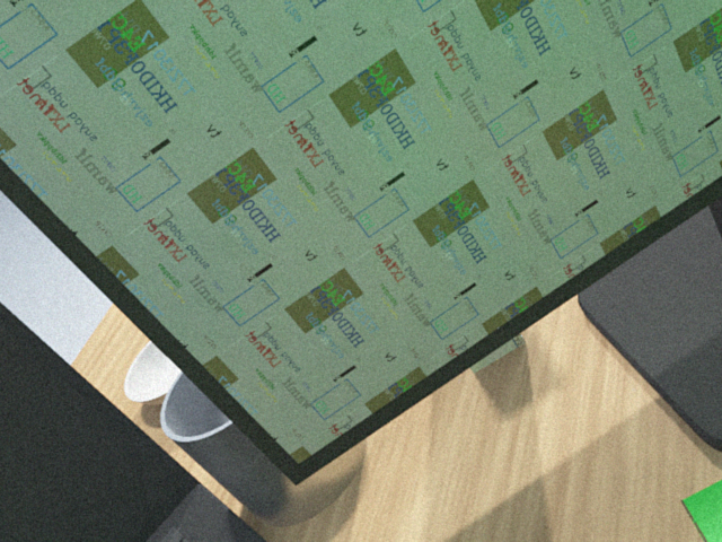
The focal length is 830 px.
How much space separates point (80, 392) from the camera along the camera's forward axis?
1.729 feet

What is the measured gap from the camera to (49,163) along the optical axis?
12.37 inches

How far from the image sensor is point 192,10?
0.302m

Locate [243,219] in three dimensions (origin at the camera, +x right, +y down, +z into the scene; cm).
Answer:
(-4.8, -2.1, 34.3)

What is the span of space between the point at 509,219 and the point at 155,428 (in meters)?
0.404

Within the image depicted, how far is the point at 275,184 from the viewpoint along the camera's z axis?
339mm

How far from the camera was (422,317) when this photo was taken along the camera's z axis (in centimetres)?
38.6

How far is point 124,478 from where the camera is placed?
542 mm

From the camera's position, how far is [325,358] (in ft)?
1.258

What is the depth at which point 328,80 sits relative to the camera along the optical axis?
12.80 inches

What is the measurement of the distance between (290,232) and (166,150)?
61 mm

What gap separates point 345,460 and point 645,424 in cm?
17.9

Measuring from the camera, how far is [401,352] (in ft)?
1.288

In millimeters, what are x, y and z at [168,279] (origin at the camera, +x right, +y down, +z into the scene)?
(-79, 3, 347)

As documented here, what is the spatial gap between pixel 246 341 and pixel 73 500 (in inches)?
9.18

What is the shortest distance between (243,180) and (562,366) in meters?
0.236

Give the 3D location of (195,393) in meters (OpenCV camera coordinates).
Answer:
(-0.104, 0.077, 0.530)
